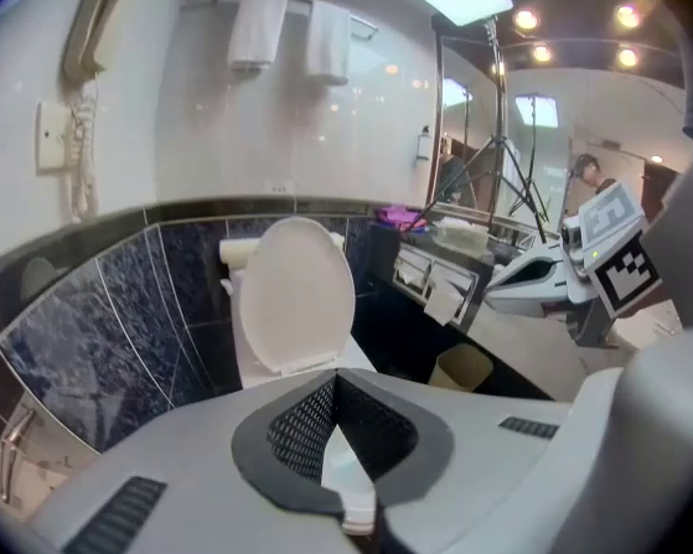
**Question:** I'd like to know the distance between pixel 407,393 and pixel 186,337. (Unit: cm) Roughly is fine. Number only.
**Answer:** 84

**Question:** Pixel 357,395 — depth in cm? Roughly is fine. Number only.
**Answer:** 8

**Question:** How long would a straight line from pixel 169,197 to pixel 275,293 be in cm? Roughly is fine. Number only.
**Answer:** 46

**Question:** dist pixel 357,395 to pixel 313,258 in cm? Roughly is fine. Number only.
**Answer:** 47

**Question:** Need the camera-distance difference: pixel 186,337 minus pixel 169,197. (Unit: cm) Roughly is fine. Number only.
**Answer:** 16

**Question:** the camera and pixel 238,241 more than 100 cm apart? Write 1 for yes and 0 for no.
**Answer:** 0

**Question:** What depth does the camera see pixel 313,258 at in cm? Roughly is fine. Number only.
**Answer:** 53

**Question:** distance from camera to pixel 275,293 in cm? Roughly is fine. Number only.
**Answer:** 50

